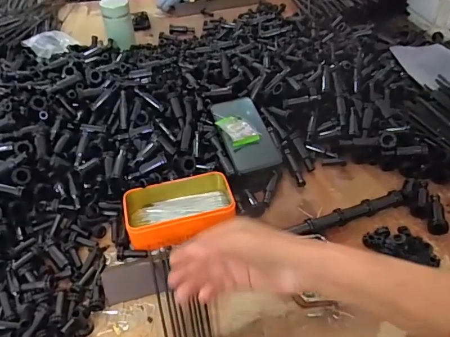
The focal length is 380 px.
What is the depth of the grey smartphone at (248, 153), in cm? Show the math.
Opposite edges: (230, 100), (261, 169)
True span across the line of sight ~ 12.3 cm
Span in the image = sqrt((261 - 230)**2 + (169 - 100)**2) = 76 px
Distance = focal length * true span / span in the image = 380 * 12.3 / 76 = 61.5 cm
